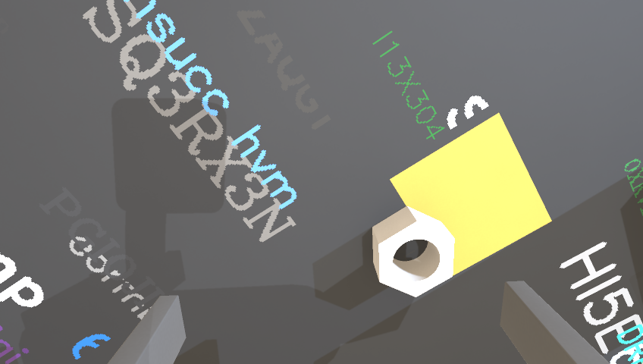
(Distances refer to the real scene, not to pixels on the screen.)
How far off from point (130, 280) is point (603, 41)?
0.230 meters

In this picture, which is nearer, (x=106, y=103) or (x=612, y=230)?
(x=106, y=103)

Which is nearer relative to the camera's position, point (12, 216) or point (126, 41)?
point (126, 41)

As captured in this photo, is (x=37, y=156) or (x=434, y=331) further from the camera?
(x=434, y=331)

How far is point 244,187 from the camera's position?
0.166m

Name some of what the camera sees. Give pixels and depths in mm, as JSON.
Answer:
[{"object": "nut", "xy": [420, 267], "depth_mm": 173}]

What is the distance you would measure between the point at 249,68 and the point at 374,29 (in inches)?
2.04

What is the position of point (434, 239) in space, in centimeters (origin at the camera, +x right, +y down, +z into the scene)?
(4.7, 2.4, 15.8)

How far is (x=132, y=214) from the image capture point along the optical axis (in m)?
0.168

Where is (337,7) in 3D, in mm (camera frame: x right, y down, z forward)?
(6, -67, 144)

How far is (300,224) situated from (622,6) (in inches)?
6.18

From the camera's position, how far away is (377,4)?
14.5 centimetres

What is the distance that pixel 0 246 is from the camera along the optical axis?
0.171m

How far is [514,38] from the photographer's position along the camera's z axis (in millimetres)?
150

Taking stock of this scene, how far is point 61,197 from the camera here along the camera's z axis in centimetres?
16.5

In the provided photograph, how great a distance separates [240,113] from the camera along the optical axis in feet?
0.511

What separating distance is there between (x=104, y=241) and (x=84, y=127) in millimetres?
52

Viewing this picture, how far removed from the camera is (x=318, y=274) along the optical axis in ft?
0.595
